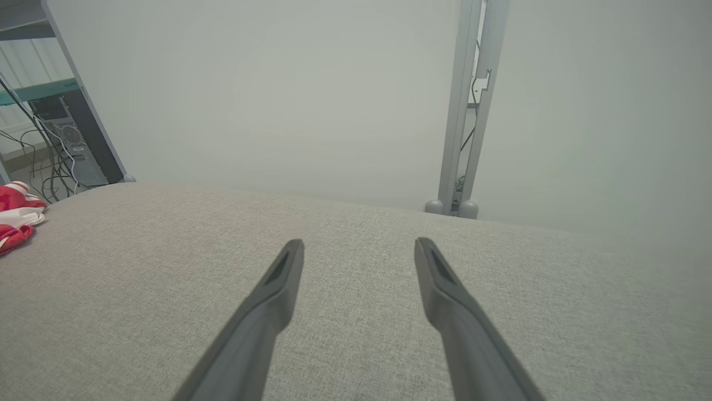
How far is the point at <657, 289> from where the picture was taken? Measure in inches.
8.8
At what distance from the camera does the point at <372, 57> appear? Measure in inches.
20.3
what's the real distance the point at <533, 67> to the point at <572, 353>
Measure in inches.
18.8
